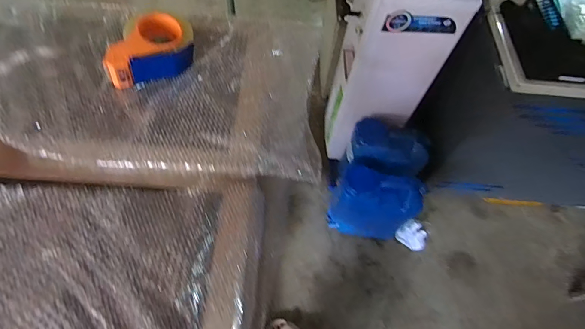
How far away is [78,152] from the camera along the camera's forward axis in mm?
537

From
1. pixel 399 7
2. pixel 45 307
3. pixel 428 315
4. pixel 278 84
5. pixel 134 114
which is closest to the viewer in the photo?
pixel 45 307

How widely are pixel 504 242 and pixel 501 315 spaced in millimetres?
325

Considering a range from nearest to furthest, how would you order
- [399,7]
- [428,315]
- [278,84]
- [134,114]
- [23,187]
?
[23,187] < [134,114] < [278,84] < [399,7] < [428,315]

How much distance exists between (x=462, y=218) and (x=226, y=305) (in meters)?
1.500

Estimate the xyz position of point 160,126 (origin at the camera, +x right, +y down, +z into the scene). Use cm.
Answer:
(-22.8, -6.6, 57.8)

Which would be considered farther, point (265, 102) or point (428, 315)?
point (428, 315)

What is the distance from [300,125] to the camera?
67.1 centimetres

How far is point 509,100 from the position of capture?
4.120ft

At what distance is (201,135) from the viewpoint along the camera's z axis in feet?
1.892

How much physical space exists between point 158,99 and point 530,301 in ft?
5.693

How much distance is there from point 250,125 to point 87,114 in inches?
11.01

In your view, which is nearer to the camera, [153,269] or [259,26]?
[153,269]

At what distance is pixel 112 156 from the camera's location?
1.773 feet

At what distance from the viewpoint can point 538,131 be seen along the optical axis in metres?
1.317

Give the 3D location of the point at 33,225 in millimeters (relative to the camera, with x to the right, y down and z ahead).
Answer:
(-372, 88, 477)

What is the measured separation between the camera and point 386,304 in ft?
4.827

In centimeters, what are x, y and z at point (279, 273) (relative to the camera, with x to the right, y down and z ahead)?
(-5.9, 47.2, 145.6)

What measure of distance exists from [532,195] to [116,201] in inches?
75.80

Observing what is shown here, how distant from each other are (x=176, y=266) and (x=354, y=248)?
1209 mm

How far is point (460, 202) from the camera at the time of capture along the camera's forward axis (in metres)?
1.663

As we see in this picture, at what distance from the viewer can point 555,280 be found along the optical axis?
1537 mm

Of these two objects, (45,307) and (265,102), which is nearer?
(45,307)
